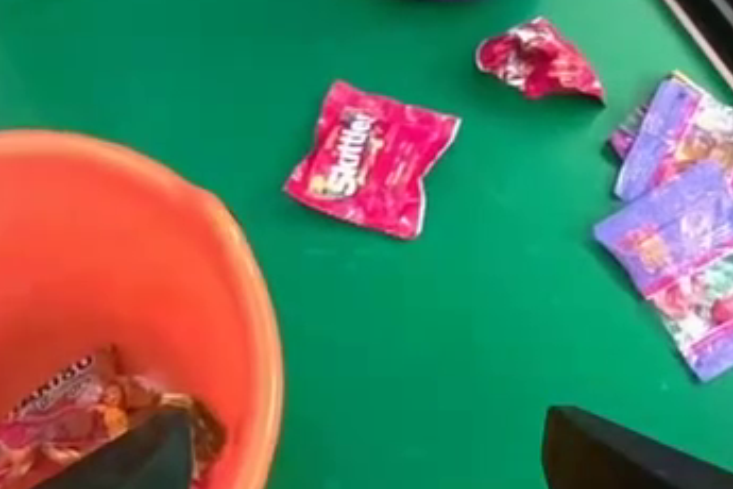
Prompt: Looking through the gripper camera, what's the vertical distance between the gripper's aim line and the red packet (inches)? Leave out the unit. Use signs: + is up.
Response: +0.3

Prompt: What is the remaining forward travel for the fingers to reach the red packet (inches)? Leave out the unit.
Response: 11.0

